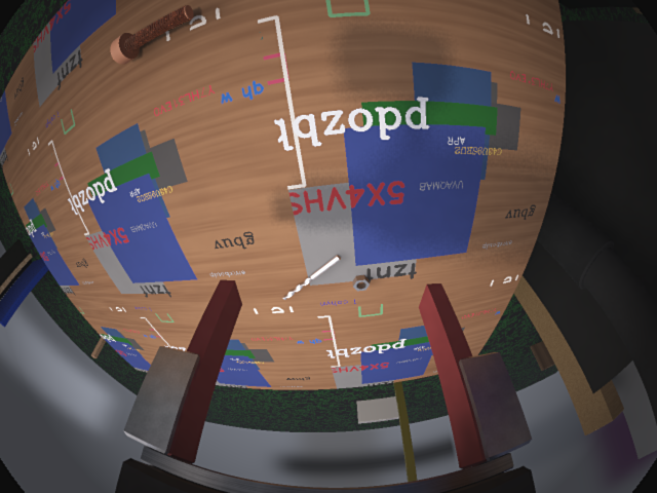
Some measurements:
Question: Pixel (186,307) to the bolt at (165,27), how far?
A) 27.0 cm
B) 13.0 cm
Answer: A) 27.0 cm

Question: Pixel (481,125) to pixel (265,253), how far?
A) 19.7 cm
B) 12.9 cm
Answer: A) 19.7 cm

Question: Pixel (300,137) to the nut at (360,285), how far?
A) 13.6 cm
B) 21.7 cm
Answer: A) 13.6 cm

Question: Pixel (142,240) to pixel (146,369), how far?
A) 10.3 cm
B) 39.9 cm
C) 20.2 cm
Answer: B) 39.9 cm

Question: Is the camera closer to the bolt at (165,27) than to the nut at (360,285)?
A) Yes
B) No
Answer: A) Yes

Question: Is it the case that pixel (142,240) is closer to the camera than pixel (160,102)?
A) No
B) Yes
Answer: A) No

